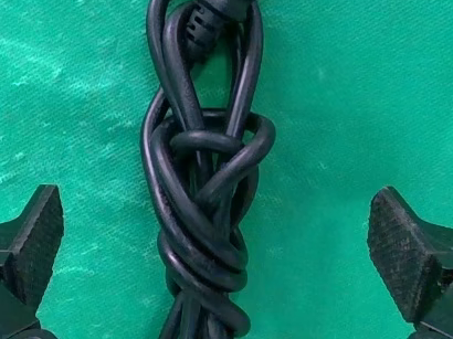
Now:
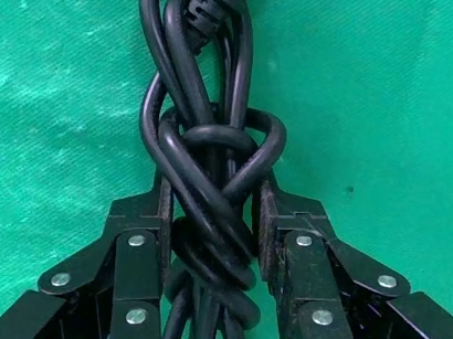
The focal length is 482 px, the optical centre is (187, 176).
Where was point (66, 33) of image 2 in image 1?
[121, 30]
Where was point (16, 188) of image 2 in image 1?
[62, 179]
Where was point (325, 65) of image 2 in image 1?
[373, 75]
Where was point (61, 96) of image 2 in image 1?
[112, 91]
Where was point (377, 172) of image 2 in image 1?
[417, 183]
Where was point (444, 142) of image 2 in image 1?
out of view
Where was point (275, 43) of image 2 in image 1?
[325, 50]
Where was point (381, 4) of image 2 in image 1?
[432, 18]
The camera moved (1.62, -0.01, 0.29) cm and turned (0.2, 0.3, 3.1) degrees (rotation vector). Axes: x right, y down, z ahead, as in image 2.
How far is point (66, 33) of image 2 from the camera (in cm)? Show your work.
Same point in image 1: (121, 30)
Lens distortion: small
With the camera's turn undone = (121, 30) rotated by (-0.2, -0.3, -3.1) degrees = (111, 36)
Disparity in x = 111 - 66 = 45 px
Pixels from centre = 111 - 187 = -76 px
Depth = (focal length × move right - pixels from centre × move ahead) / disparity = (482 × 1.62 - (-76) × 0.29) / 45 = (780.84 - (-22.04)) / 45 = 802.88 / 45 = 17.8 cm
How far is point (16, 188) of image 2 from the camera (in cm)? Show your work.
Same point in image 1: (62, 179)
Lens distortion: small
With the camera's turn undone = (62, 179) rotated by (-0.2, -0.3, -3.1) degrees = (60, 188)
Disparity in x = 60 - 16 = 44 px
Pixels from centre = 60 - 187 = -127 px
Depth = (focal length × move right - pixels from centre × move ahead) / disparity = (482 × 1.62 - (-127) × 0.29) / 44 = (780.84 - (-36.83)) / 44 = 817.67 / 44 = 18.6 cm
